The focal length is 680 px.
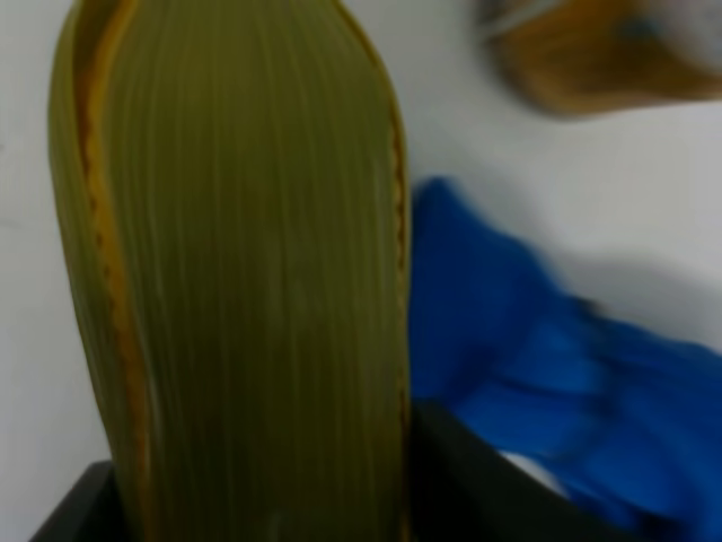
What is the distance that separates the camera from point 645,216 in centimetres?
28.8

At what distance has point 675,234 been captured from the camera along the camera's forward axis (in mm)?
290

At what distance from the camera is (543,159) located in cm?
27.9

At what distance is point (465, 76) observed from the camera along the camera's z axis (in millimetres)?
270

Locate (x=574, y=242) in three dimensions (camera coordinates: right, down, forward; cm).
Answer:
(9.0, -1.4, 28.5)

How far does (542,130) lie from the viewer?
0.912ft

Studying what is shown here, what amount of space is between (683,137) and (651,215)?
0.04 m

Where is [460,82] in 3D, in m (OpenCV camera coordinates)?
(0.041, -0.076, 0.271)

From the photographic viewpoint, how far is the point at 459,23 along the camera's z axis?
0.875 ft

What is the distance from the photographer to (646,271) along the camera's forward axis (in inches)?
11.42

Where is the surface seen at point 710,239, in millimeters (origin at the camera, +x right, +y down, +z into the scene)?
(149, -15, 292)

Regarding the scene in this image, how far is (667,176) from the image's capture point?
28.7 centimetres

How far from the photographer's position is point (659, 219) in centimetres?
28.8
